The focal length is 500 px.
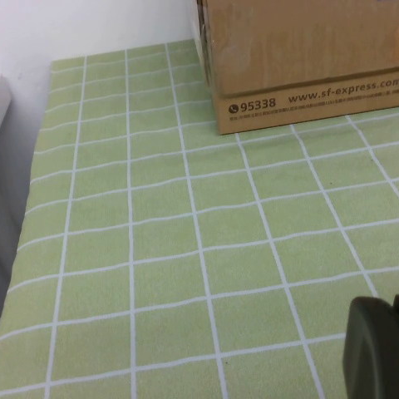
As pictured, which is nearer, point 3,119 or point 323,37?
point 323,37

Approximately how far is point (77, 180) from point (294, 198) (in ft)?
0.599

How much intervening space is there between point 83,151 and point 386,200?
263mm

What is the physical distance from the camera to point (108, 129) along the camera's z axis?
1.591ft

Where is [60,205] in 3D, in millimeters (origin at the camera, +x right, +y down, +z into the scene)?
(-112, 5, 403)

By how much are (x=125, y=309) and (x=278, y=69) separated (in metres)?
0.225

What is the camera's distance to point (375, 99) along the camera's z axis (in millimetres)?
441

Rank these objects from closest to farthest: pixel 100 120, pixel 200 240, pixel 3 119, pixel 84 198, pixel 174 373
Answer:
pixel 174 373, pixel 200 240, pixel 84 198, pixel 100 120, pixel 3 119

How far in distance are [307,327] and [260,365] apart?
37mm

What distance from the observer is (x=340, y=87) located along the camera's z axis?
1.404ft

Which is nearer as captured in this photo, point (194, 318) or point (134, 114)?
point (194, 318)

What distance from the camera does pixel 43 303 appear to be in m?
0.327

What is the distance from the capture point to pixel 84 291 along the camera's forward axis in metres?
0.331

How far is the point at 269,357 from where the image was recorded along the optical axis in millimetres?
279

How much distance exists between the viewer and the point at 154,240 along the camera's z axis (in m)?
0.361

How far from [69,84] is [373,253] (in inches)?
15.25

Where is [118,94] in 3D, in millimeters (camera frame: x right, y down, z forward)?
(-86, -112, 535)

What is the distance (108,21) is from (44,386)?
44.0 centimetres

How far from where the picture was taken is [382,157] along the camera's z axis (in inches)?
15.89

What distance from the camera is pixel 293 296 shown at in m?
0.309

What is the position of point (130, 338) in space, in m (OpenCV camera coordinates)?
(-0.041, 0.083, 0.299)

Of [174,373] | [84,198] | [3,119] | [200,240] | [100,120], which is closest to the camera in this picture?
[174,373]
